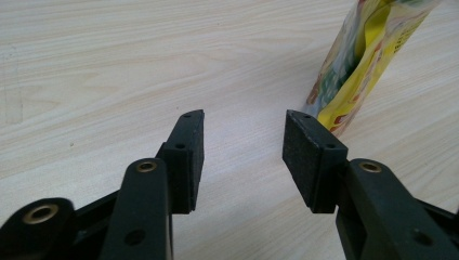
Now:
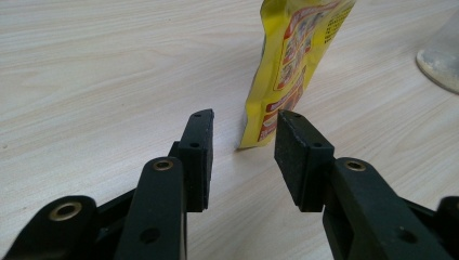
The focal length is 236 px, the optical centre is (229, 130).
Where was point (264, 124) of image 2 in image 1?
hidden
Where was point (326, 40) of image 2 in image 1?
[395, 50]
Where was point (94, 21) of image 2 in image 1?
[147, 24]
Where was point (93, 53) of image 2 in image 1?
[147, 56]
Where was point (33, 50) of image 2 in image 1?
[93, 52]
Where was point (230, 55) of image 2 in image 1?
[279, 61]
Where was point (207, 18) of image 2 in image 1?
[254, 23]
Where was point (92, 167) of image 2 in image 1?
hidden
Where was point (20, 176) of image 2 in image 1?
[86, 173]
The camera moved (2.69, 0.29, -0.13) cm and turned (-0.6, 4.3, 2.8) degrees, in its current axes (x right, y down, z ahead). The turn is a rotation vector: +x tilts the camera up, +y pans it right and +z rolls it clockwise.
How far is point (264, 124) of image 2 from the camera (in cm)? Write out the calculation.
Match in image 1: hidden, so can't triangulate
Estimated depth: about 14.5 cm
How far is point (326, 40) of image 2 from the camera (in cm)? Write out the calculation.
Match in image 1: (395, 50)
Lens distortion: small
Corrected for the turn = (395, 50) rotated by (0.6, -4.3, -2.8) degrees = (366, 44)
Shift in x = 366 - 326 = 40 px
Pixels from centre = 366 - 229 = 137 px
Depth = (focal length * move right - pixels from centre * move ahead) / shift = (236 * 2.69 - 137 * (-0.13)) / 40 = (634.84 - (-17.81)) / 40 = 652.65 / 40 = 16.3 cm
